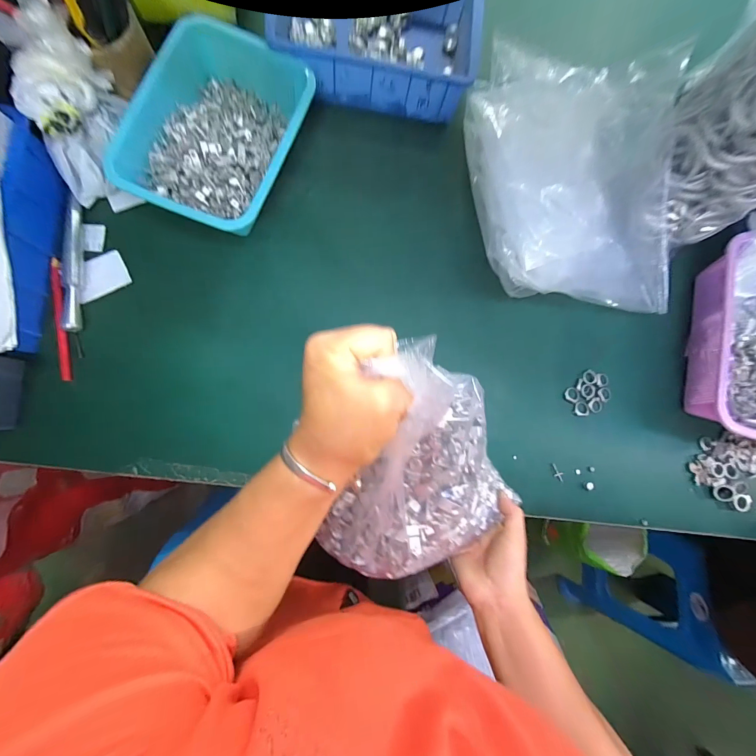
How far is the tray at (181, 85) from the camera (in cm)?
45.3
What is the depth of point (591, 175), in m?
0.44
